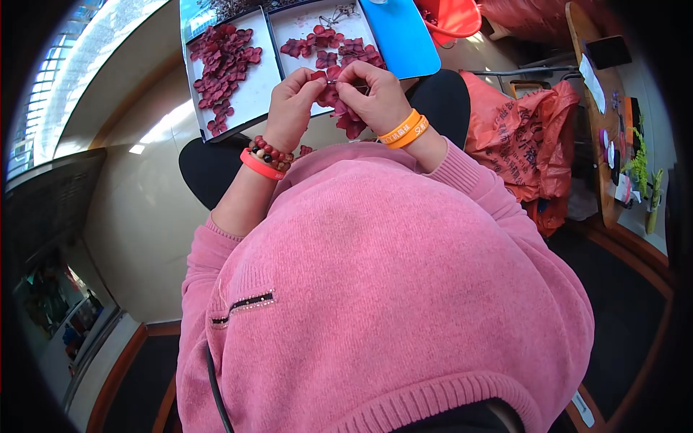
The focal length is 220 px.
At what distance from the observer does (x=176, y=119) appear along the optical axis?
789mm

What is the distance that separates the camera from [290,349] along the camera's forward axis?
0.112 m

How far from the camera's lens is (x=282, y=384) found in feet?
0.328

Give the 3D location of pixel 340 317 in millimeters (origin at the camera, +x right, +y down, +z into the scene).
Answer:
(-2, 61, 129)

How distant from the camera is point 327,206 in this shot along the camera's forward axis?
0.535 ft

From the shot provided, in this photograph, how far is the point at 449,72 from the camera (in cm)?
40.5

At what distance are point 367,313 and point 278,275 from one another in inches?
2.38

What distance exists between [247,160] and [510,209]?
0.355 metres

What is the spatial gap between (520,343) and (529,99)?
2.262ft

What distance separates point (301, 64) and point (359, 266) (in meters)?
0.452

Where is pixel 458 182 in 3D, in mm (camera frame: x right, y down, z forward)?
(144, -47, 250)

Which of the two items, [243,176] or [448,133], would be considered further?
[448,133]

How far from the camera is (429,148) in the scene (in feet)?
0.778

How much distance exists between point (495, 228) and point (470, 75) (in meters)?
0.815

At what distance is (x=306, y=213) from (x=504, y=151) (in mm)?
707

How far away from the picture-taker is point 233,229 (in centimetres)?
25.6

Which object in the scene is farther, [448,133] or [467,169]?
[448,133]

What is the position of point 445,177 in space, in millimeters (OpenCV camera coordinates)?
(125, -53, 251)

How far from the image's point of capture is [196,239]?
10.02 inches

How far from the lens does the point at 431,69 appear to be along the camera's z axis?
0.407 meters

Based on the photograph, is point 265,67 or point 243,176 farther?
point 265,67
